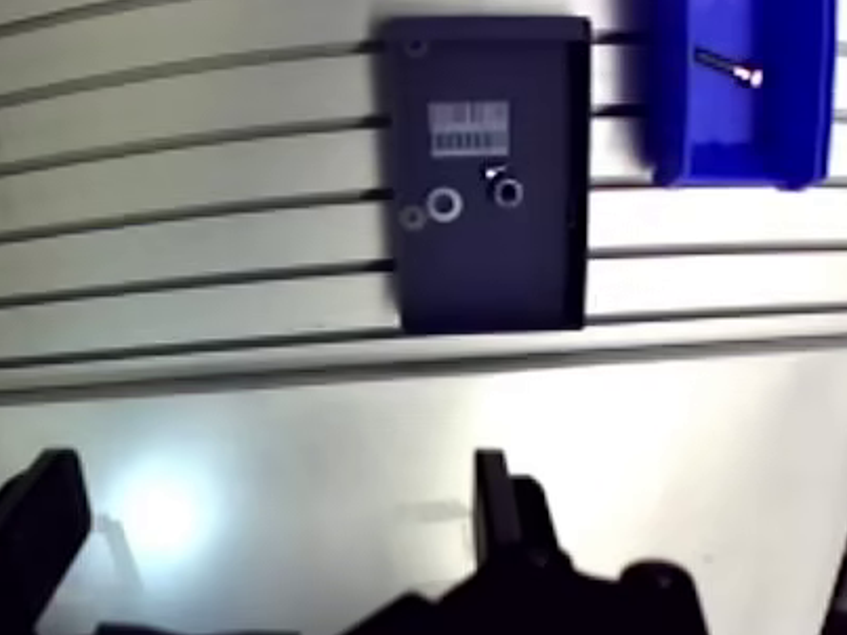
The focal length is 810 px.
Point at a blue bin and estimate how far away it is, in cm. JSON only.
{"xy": [738, 135], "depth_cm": 51.0}
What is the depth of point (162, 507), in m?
0.617
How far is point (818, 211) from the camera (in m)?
0.536
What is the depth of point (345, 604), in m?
0.662
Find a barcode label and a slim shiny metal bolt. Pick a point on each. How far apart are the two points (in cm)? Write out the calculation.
Barcode label: pixel (467, 123), depth ≈ 50.3 cm
Slim shiny metal bolt: pixel (747, 74), depth ≈ 48.3 cm
Offset in the image plane ≈ 19.3 cm
Depth offset = 50.3 − 48.3 = 2.0 cm
Total distance = √(offset in the image plane² + depth offset²) = √(19.3² + 2.0²) = 19.4 cm
